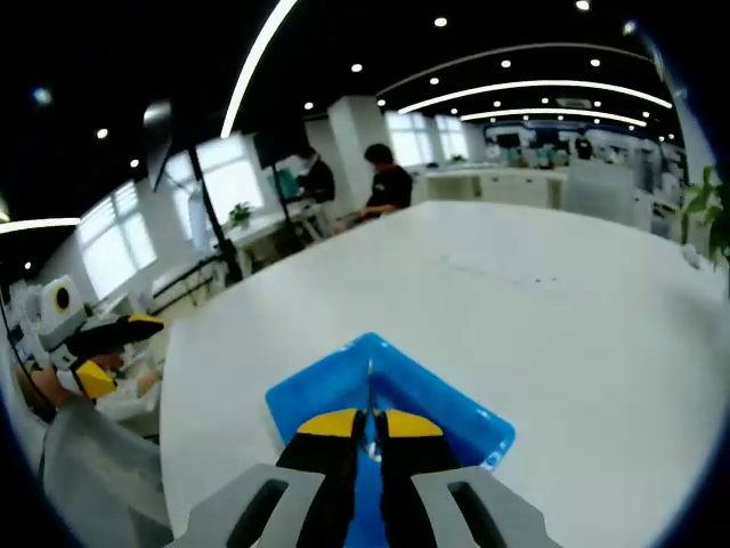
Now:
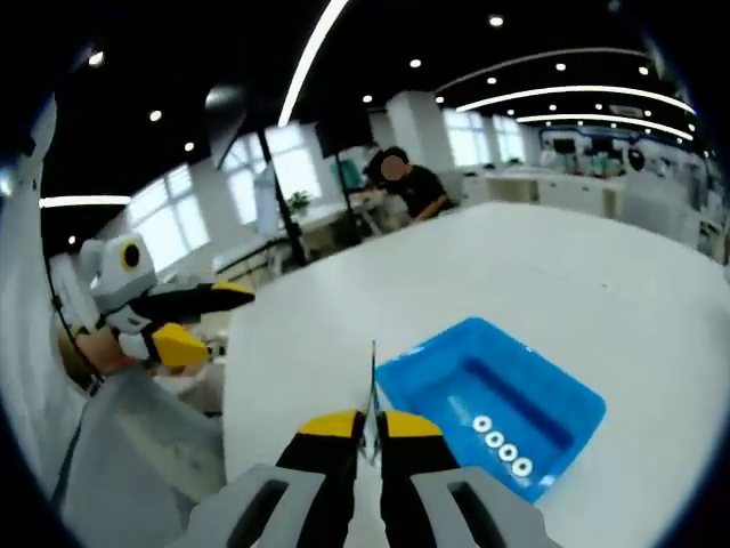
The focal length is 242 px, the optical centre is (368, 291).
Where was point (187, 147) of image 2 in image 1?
[133, 164]
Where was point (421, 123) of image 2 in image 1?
[362, 127]
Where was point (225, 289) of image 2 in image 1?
[139, 320]
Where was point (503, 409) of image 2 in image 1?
hidden
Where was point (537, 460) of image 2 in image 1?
hidden
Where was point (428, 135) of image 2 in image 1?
[369, 138]
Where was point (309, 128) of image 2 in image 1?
[249, 139]
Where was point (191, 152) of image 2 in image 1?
[136, 169]
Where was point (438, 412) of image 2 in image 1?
hidden
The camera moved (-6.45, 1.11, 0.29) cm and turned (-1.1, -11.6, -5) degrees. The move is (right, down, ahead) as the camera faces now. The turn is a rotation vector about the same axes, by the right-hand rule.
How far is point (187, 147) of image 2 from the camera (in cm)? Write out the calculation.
Match in image 1: (133, 164)
Lens distortion: too large to triangulate
Depth ≈ 257.5 cm
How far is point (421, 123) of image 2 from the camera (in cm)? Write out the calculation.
Match in image 1: (362, 127)
Lens distortion: too large to triangulate
Depth ≈ 301.4 cm
